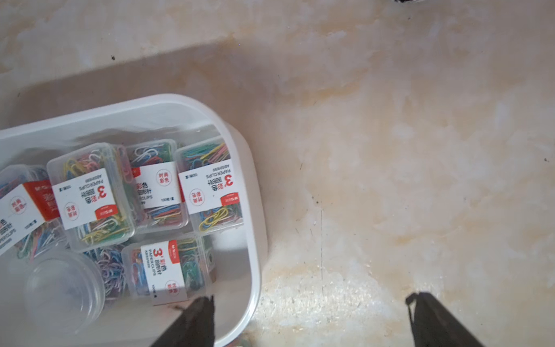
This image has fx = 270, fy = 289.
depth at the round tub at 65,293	231 mm.
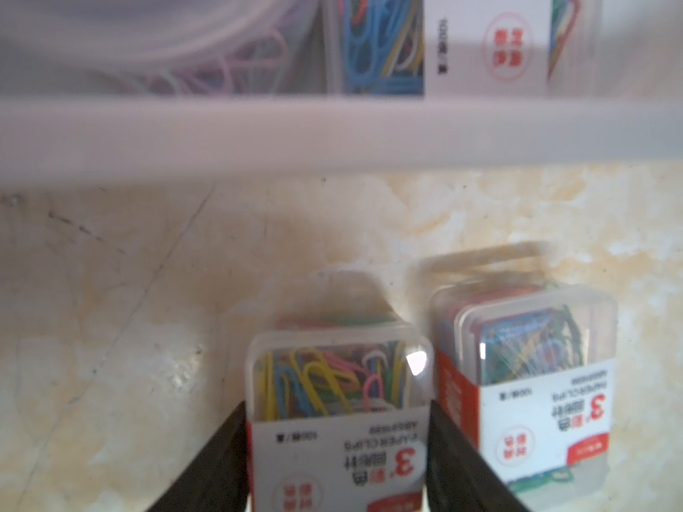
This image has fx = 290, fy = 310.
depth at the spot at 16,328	80 mm.
